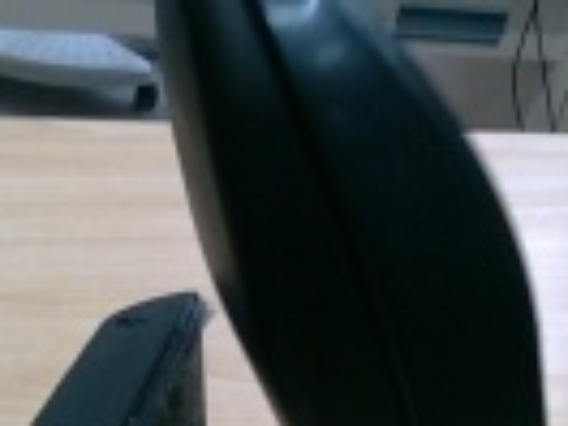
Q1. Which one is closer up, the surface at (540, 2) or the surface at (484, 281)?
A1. The surface at (484, 281)

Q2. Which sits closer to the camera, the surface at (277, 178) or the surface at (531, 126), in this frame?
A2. The surface at (277, 178)

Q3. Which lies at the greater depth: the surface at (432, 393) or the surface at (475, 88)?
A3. The surface at (475, 88)

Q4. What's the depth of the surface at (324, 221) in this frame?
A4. ~2.6 inches

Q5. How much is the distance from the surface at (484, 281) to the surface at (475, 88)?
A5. ~68.3 inches

